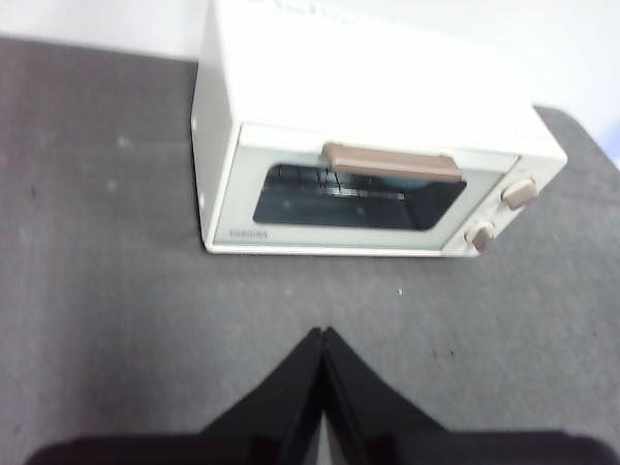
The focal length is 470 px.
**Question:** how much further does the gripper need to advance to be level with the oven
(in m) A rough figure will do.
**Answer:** 0.31

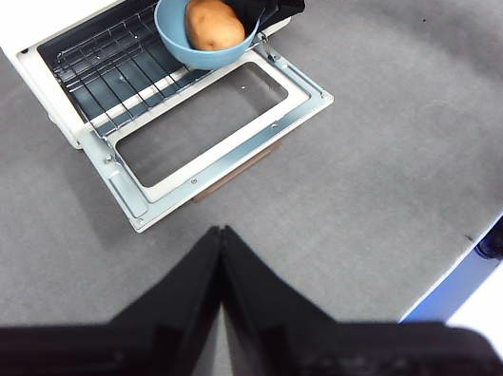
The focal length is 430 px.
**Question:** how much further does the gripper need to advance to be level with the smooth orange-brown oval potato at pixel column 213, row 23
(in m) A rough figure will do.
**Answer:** 0.43

